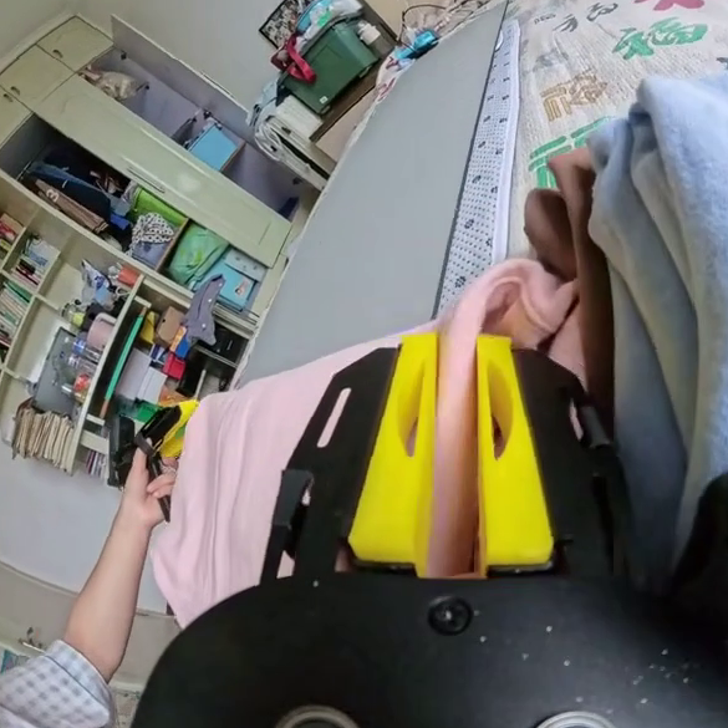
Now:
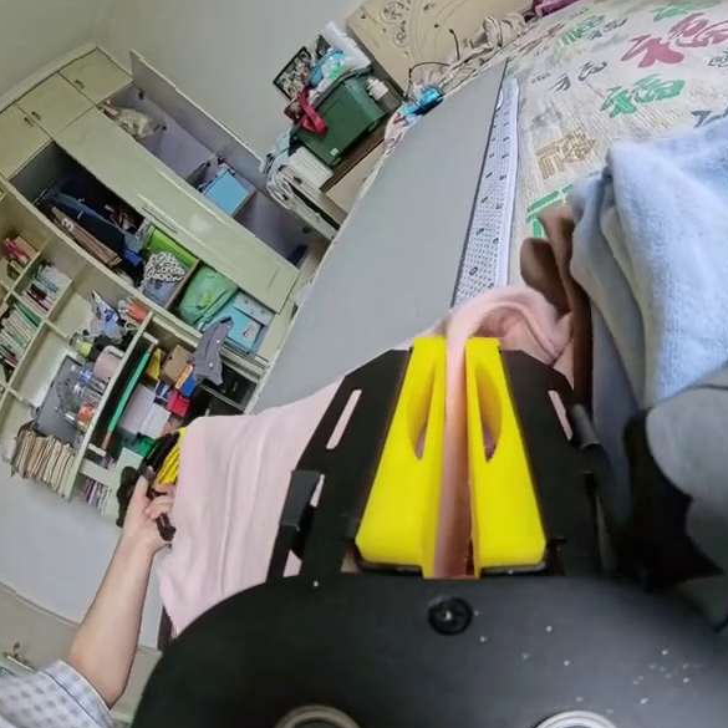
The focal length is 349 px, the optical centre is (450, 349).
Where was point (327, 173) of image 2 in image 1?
[317, 122]
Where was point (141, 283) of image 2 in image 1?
[129, 246]
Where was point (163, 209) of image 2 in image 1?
[149, 170]
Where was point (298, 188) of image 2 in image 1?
[286, 139]
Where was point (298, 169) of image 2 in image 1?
[286, 119]
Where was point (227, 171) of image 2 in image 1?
[213, 125]
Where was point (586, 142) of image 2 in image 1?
[597, 84]
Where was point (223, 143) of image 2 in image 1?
[208, 97]
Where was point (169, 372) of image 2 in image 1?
[163, 335]
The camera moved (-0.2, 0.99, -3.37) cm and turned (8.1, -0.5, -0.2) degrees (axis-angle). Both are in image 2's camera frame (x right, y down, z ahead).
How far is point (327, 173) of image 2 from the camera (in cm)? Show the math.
Match in image 1: (317, 122)
Lens distortion: too large to triangulate
Estimated depth ≈ 221.9 cm
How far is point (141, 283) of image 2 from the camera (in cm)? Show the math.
Match in image 1: (129, 246)
Lens distortion: too large to triangulate
Estimated depth ≈ 195.0 cm
